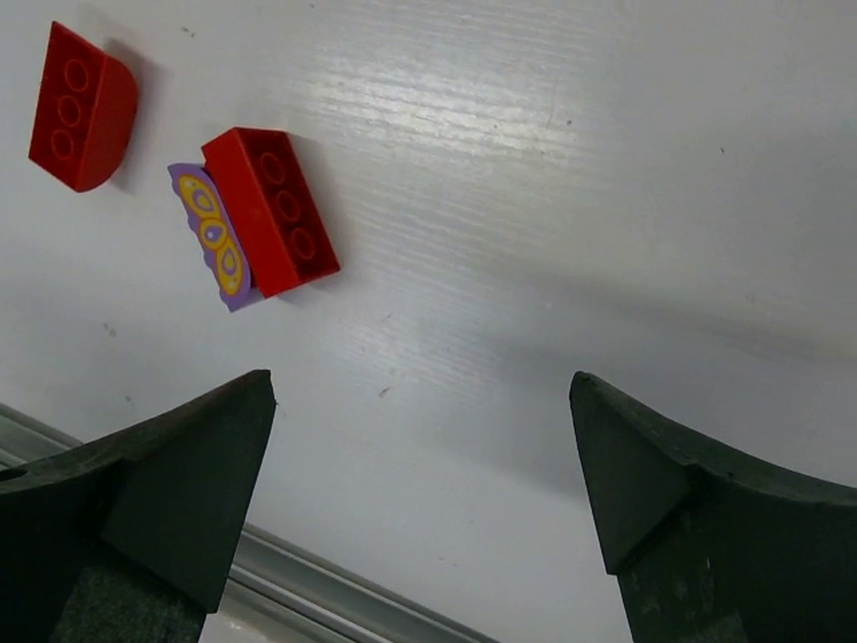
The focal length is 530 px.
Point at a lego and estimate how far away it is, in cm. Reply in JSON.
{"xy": [87, 94], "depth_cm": 22.4}
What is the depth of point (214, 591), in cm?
11.2
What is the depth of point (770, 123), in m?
0.167
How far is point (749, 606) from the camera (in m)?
0.067
